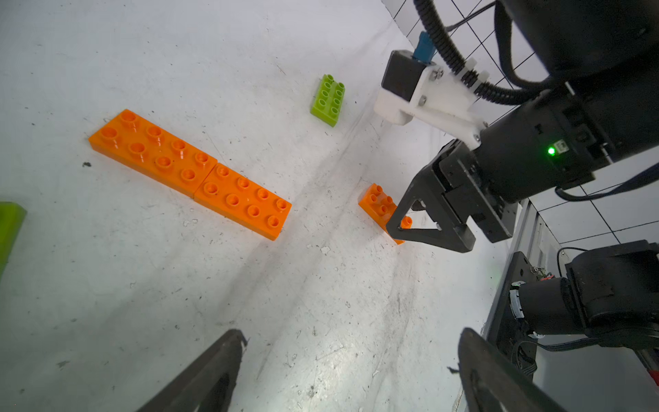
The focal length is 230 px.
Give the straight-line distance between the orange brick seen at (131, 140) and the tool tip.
Around 16.9 cm
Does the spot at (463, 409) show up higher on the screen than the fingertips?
No
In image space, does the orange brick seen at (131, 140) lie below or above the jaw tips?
Above
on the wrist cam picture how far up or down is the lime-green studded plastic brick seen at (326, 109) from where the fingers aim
6.2 cm up
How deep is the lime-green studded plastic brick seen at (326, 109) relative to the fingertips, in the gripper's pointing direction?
Around 21.8 cm
